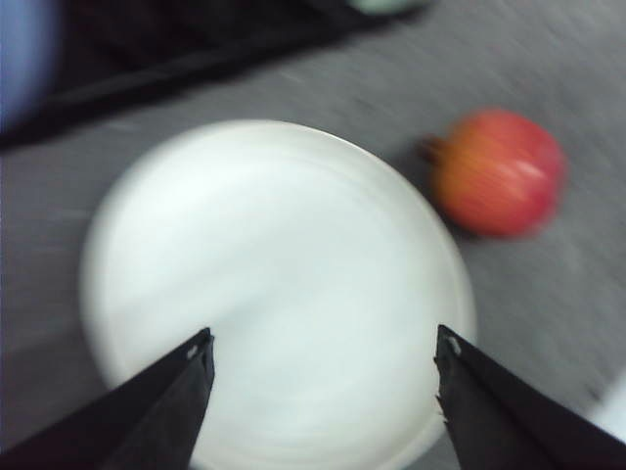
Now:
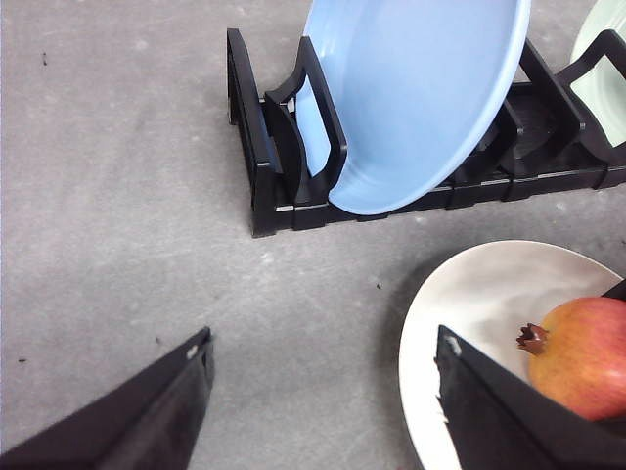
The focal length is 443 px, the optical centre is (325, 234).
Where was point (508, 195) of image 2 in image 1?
[218, 73]
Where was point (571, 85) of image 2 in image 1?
out of view
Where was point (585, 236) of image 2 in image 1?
[317, 104]
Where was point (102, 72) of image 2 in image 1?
out of view
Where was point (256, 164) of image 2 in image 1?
out of view
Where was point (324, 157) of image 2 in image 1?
out of view
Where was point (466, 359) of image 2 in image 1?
on the gripper
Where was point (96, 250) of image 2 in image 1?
out of view
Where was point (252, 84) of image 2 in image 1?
out of view
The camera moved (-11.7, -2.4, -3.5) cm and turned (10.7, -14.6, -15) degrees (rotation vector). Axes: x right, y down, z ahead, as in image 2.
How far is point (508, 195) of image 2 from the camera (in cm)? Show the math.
Same point in image 1: (218, 73)
Lens distortion: small
With the camera's turn undone = (218, 73) rotated by (-10.7, 14.6, 15) degrees = (366, 157)
Shift in x = 366 - 508 = -142 px
Pixels from centre = 366 - 325 = 41 px
Depth = (focal length * move right - pixels from centre * move ahead) / shift = (443 * (-11.7) - 41 * (-3.5)) / (-142) = (-5183.1 - (-143.5)) / (-142) = -5039.6 / (-142) = 35.5 cm
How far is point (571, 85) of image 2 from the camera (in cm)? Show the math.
Same point in image 1: out of view, so can't triangulate
Depth by eye ~ 41.5 cm
